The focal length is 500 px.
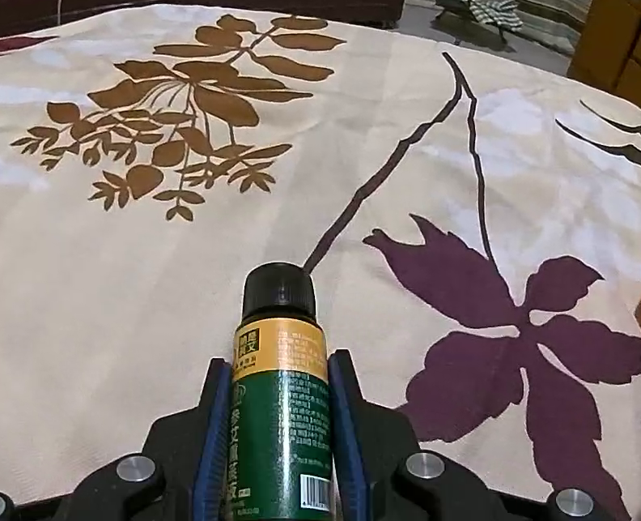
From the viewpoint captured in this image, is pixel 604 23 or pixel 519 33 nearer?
pixel 604 23

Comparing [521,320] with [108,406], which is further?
[521,320]

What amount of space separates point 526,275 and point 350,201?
0.260ft

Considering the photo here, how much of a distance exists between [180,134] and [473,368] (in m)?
0.163

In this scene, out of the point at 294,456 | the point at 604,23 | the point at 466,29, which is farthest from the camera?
the point at 466,29

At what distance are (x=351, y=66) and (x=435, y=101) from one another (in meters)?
0.069

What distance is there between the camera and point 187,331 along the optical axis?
152 millimetres

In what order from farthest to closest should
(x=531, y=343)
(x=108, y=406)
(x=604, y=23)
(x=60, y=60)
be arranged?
1. (x=604, y=23)
2. (x=60, y=60)
3. (x=531, y=343)
4. (x=108, y=406)

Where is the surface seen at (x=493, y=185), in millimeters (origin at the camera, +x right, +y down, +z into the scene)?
(82, -34, 222)

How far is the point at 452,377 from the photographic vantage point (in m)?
0.155

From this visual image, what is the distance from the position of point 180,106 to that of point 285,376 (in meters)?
0.178

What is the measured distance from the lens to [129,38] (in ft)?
1.073

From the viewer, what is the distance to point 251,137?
22.7 cm

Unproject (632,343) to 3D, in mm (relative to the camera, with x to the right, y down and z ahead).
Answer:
(129, 34, 174)

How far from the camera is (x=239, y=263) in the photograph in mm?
174

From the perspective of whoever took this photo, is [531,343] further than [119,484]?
Yes

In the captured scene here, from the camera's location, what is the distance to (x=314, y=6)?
5.597ft

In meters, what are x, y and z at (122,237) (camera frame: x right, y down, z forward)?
(-0.073, -0.009, 0.174)

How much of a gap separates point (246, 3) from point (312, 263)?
66.50 inches

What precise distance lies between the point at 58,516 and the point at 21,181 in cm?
16.7

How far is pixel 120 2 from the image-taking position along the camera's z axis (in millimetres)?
1360

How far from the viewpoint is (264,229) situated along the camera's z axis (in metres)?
0.187

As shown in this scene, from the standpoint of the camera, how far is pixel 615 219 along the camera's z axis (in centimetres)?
22.5
